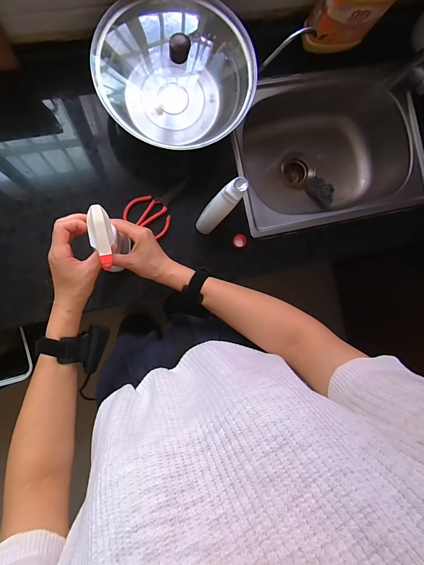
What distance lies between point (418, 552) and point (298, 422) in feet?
0.267

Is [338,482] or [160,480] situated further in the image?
[160,480]

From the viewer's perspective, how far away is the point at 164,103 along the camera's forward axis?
636 millimetres

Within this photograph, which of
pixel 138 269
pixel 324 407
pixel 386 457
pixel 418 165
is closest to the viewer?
pixel 386 457

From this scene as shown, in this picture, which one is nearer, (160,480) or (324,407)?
(160,480)

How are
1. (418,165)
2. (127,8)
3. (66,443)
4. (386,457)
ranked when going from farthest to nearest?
(418,165), (127,8), (66,443), (386,457)

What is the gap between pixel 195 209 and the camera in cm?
68.2

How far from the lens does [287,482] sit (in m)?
0.193

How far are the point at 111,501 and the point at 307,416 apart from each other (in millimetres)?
154

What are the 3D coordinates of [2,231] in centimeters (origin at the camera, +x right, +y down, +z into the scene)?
(-46.4, -11.5, 58.8)

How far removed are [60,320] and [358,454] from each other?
356 mm

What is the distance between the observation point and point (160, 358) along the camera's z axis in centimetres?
45.1

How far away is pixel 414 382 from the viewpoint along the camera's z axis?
26.6 cm

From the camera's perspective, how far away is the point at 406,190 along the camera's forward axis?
82.0 centimetres

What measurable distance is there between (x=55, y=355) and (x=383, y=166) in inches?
37.27

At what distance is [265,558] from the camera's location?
6.60 inches

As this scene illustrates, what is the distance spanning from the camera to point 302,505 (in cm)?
18.2

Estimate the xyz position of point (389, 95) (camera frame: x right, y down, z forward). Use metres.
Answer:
(0.452, -0.491, 0.799)

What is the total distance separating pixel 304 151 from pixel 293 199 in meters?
0.175

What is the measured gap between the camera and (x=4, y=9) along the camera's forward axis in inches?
19.42

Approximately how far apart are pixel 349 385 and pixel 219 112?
622 mm

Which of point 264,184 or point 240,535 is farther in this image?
point 264,184

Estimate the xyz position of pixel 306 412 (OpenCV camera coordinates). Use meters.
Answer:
(0.069, 0.097, 0.232)
